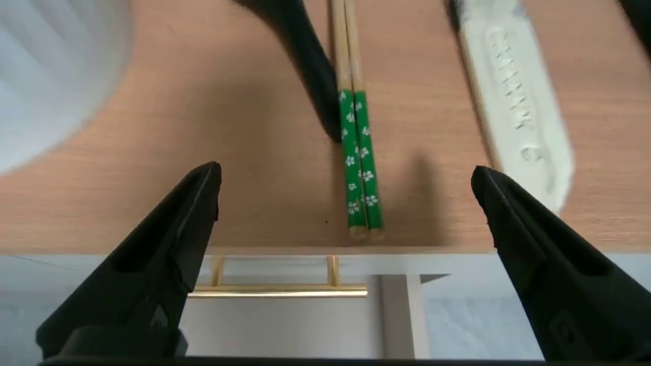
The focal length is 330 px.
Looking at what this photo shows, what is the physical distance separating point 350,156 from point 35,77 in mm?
166

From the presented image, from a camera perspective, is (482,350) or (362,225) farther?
(482,350)

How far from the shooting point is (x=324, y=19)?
0.239 m

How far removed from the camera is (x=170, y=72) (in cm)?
20.4

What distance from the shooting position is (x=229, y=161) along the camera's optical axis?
0.584ft

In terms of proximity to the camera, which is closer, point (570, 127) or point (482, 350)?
point (570, 127)

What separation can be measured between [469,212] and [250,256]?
116 millimetres

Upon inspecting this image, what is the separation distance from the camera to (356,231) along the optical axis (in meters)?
0.160

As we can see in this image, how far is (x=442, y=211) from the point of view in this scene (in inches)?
7.00

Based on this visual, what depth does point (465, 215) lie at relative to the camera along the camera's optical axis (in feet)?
0.582

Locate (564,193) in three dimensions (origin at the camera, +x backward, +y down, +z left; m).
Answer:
(-0.171, 0.006, -0.124)

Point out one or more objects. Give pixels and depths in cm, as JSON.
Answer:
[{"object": "black spoon handle", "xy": [304, 61], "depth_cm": 19.5}, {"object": "cream-handled knife", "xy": [514, 102], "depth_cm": 19.5}]

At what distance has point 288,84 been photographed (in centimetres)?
20.8

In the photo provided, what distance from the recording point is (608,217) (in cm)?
18.8

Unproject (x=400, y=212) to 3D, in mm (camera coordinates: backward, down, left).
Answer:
(-175, 16, -40)

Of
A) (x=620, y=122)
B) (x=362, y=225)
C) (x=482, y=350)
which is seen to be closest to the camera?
(x=362, y=225)

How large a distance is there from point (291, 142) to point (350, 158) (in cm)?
3.7

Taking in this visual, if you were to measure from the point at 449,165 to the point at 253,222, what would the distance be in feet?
0.369
